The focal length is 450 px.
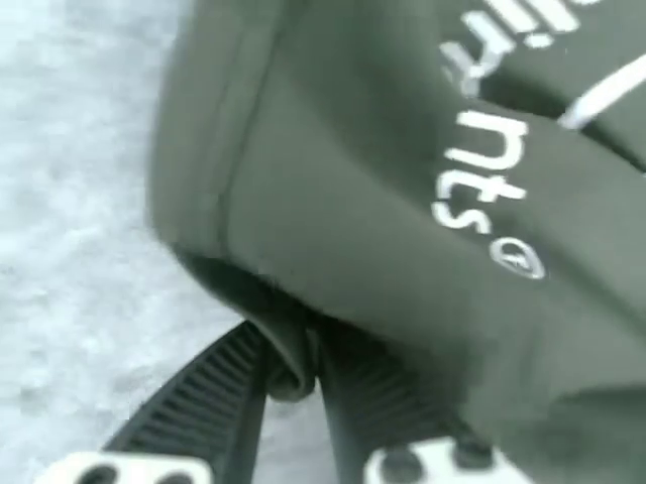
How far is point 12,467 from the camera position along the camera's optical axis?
0.157 m

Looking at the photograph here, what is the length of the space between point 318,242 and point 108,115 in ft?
0.226

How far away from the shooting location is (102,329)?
14.3 cm

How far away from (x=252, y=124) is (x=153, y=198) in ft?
0.115

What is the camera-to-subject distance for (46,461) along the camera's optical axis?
156 mm

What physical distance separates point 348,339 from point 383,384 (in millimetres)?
22

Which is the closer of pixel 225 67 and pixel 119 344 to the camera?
pixel 225 67

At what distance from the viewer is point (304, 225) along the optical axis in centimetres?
12.7

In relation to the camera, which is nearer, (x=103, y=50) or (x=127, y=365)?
(x=103, y=50)

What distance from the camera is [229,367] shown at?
0.338 feet

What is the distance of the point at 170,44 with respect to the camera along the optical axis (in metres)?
0.120

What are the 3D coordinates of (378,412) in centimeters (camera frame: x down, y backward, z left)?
(3.4, -8.9, -1.1)

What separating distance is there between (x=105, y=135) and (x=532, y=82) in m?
0.117

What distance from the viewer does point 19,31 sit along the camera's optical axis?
12.1cm

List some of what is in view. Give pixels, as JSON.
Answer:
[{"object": "green shirt", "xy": [404, 202]}]

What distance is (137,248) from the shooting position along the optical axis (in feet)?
0.450

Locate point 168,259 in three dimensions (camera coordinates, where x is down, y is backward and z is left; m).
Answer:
(0.005, -0.137, 0.046)
